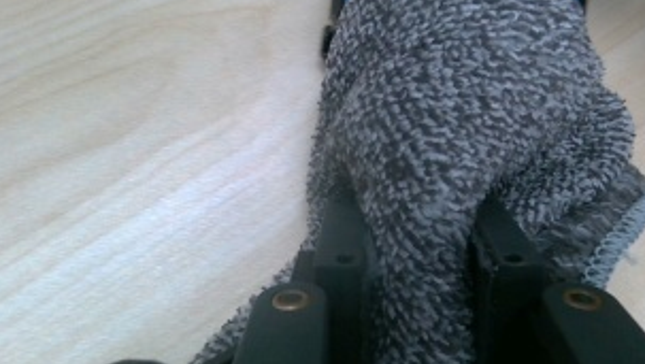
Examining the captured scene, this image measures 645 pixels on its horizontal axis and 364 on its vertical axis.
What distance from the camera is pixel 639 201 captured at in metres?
0.09

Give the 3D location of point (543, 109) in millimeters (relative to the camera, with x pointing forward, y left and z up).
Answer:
(76, -38, 12)

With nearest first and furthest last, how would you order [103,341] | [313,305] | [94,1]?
1. [313,305]
2. [103,341]
3. [94,1]

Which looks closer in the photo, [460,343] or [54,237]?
[460,343]

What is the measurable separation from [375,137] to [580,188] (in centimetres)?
4.3

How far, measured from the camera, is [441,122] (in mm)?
73

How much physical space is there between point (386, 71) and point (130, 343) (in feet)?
0.28

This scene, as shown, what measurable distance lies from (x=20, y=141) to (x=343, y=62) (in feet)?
0.28

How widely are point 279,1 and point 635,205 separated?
0.349 feet

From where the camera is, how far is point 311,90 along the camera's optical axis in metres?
0.13

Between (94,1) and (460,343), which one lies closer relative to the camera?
(460,343)

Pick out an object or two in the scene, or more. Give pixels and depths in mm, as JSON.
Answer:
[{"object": "grey cloth", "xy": [469, 103], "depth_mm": 74}]

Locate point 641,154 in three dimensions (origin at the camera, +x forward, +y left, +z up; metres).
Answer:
(0.138, -0.102, 0.009)

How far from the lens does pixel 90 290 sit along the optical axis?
0.370 ft

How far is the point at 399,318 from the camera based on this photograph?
0.233ft

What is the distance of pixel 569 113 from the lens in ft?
0.26

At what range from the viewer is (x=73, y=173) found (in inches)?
4.68

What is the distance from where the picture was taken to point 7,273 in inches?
4.41
